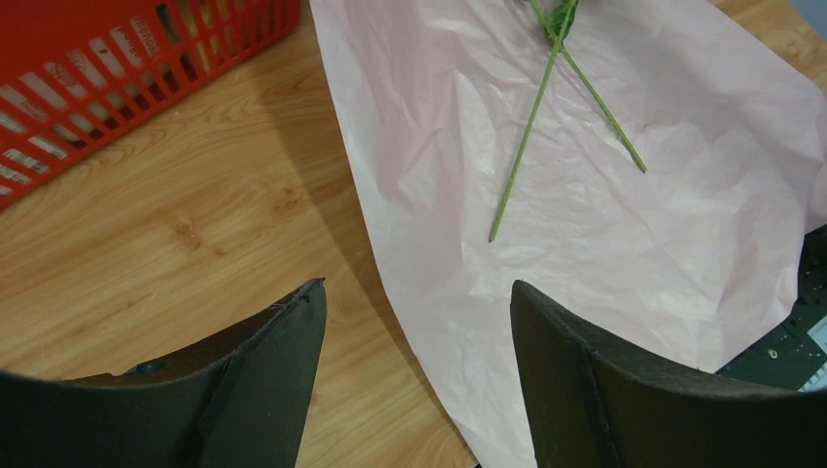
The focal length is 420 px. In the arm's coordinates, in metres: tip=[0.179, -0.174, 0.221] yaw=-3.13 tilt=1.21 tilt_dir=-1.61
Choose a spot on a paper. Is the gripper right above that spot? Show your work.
Paper: pixel (661, 251)
Where the gripper would land: (384, 339)
Gap right in the picture ≈ 0.269 m
Gap up in the picture ≈ 0.089 m
Picture right, in the arm's axes = (cos(yaw), sin(yaw)) = (cos(-3.13), sin(-3.13)) = (-1.000, -0.012)
Picture up, in the arm's axes = (-sin(yaw), cos(yaw)) = (0.012, -1.000)
Move = gap right × picture right + gap up × picture up = 0.269 × (-1.000, -0.012) + 0.089 × (0.012, -1.000) = (-0.268, -0.092) m
Goal = tip + move = (0.179, -0.174) + (-0.268, -0.092) = (-0.089, -0.266) m
Length of the move = √((-0.268)² + (-0.092)²) = 0.283 m
Lined up (within 0.02 m)? 0.283 ≥ 0.02, so no
